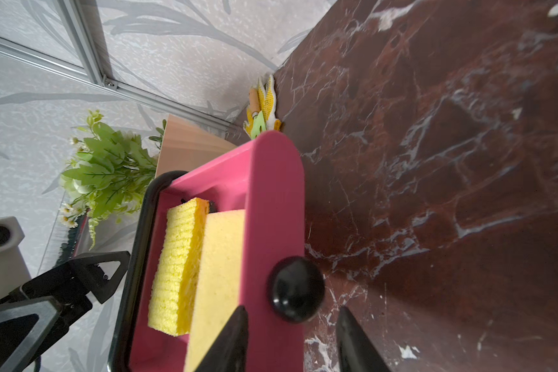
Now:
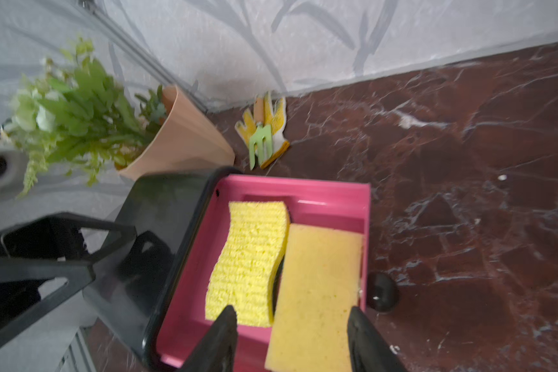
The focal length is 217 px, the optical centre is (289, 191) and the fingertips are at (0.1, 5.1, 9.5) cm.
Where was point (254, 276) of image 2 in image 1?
[174, 281]
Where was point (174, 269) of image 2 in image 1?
[127, 286]
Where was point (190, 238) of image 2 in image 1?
[138, 253]
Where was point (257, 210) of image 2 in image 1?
[182, 212]
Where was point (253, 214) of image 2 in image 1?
[179, 217]
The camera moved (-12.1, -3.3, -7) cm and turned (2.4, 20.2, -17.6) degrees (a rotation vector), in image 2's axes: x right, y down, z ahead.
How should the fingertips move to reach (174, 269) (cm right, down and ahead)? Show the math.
In image 1: (127, 286)
Lens distortion: small
With the camera's turn undone = (127, 286) rotated by (-2.4, -20.2, 17.6) degrees = (-92, 251)
Disparity in x = -92 - 174 = -266 px
Pixels from centre = -92 - 289 = -381 px
Depth = (focal length × move right - pixels from centre × move ahead) / disparity = (217 × (-12.1) - (-381) × (-7)) / (-266) = (-2625.7 - 2667) / (-266) = -5292.7 / (-266) = 19.9 cm
Right of the camera ≈ -10.6 cm
Down from the camera ≈ 6.7 cm
From the fingertips = (right, down, depth) - fingertips = (-10.6, 6.7, 19.9) - (0.1, 5.1, 9.5) = (-10.7, 1.6, 10.4) cm
Is that point where the fingertips would close? no
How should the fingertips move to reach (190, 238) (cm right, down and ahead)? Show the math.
In image 1: (138, 253)
Lens distortion: small
With the camera's turn undone = (138, 253) rotated by (-2.4, -20.2, 17.6) degrees = (-46, 206)
Disparity in x = -46 - 190 = -236 px
Pixels from centre = -46 - 289 = -335 px
Depth = (focal length × move right - pixels from centre × move ahead) / disparity = (217 × (-12.1) - (-335) × (-7)) / (-236) = (-2625.7 - 2345) / (-236) = -4970.7 / (-236) = 21.1 cm
Right of the camera ≈ -9.6 cm
Down from the camera ≈ 4.3 cm
From the fingertips = (right, down, depth) - fingertips = (-9.6, 4.3, 21.1) - (0.1, 5.1, 9.5) = (-9.7, -0.8, 11.6) cm
Is that point where the fingertips would close? no
